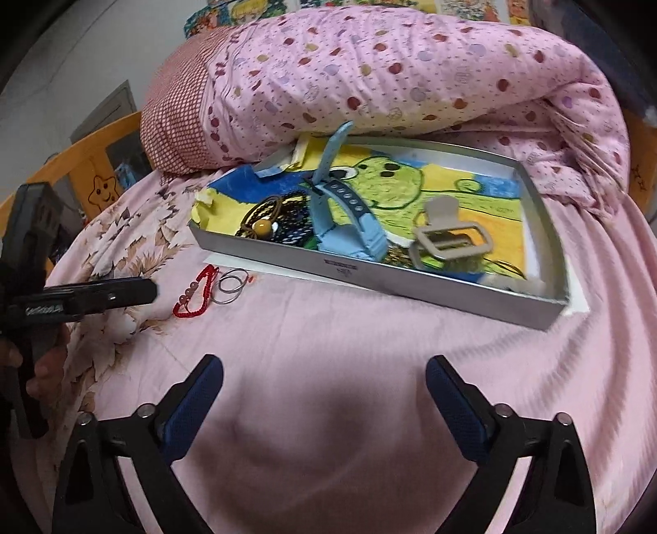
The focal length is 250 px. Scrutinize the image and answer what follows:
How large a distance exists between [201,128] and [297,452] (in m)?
0.451

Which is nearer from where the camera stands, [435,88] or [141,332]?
[141,332]

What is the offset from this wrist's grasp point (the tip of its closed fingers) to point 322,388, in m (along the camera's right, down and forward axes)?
(-0.002, 0.022, 0.007)

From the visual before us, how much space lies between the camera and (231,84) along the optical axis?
0.273 metres

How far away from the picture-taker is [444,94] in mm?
205

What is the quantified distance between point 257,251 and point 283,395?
4.79 inches

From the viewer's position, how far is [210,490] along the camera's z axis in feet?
0.311

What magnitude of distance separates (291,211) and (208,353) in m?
0.168

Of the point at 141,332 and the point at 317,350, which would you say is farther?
the point at 141,332

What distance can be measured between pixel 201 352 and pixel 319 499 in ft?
0.413

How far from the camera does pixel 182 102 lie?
1.013ft

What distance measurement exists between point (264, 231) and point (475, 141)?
1.081 ft

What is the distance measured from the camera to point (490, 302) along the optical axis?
0.439ft

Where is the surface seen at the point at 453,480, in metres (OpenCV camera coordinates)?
(0.064, 0.095, 0.084)

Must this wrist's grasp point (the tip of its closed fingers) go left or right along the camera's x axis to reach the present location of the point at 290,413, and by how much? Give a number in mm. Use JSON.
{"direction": "left", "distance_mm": 20}

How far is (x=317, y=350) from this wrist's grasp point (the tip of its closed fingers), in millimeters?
26

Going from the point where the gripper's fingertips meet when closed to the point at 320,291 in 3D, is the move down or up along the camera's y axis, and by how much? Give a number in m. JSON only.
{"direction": "up", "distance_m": 0.033}

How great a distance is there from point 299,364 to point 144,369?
0.127 meters

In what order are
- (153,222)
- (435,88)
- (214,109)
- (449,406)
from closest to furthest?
(449,406)
(435,88)
(214,109)
(153,222)

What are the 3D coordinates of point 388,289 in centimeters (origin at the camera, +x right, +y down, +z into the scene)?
(4.5, 0.2, 17.4)

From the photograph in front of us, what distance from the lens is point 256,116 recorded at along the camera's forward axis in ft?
0.964

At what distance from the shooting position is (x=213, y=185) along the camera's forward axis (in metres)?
0.266

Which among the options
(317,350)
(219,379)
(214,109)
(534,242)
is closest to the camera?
(219,379)

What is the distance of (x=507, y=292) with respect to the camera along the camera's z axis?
0.397ft

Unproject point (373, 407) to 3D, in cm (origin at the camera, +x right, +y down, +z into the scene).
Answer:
(2.6, 6.5, 12.3)

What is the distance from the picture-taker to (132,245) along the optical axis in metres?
0.294

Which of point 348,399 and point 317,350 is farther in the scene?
point 317,350
